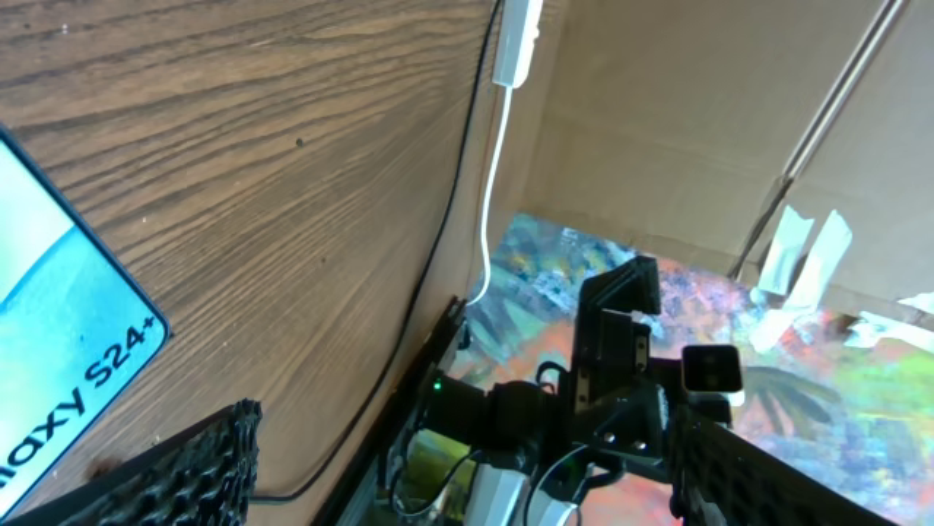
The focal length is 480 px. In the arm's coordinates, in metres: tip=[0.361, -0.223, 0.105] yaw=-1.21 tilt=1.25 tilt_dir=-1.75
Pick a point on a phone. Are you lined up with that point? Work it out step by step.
Phone: at (82, 322)
Spot straight below the gripper: (51, 263)
Error right in the picture ≈ -0.006 m (as if seen from straight overhead; perspective puts the point's pixel right of the landing spot)
Error up in the picture ≈ -0.020 m
Picture right, in the arm's axes = (cos(yaw), sin(yaw)) = (cos(-1.21), sin(-1.21)) = (0.353, -0.936)
Picture up, in the arm's axes = (-sin(yaw), cos(yaw)) = (0.936, 0.353)
Move = error right · picture right + error up · picture up = -0.006 · (0.353, -0.936) + (-0.020) · (0.936, 0.353) = (-0.021, -0.001) m
New position = tip + move = (0.361, -0.223) + (-0.021, -0.001) = (0.340, -0.224) m
Distance to move = √((-0.021)² + (-0.001)²) = 0.021 m
Lined up (within 0.02 m)? 0.021 ≥ 0.02, so no
